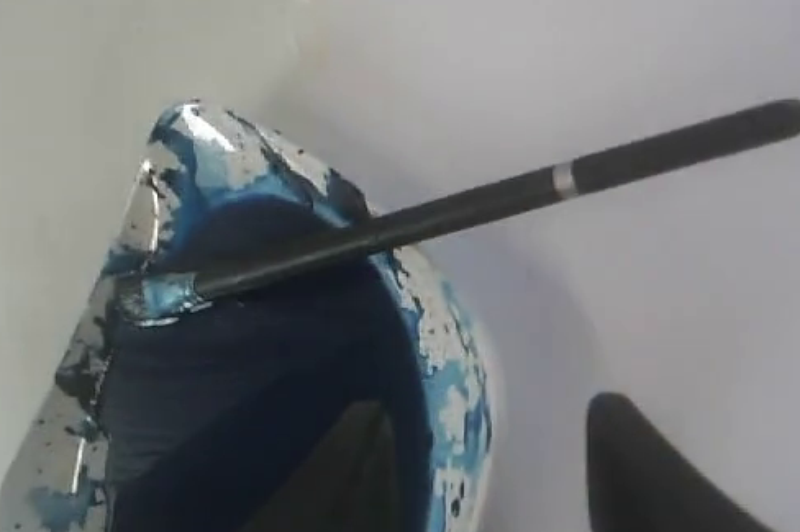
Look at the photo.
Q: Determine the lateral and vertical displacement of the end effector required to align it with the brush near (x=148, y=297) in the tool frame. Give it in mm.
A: 141 millimetres left; 72 millimetres down
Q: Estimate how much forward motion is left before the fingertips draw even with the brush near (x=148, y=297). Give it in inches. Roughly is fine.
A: 9 inches
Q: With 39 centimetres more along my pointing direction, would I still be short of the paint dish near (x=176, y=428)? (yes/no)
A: no
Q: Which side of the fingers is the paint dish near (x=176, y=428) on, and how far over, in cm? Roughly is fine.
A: 12 centimetres left
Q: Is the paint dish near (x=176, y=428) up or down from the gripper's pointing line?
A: down
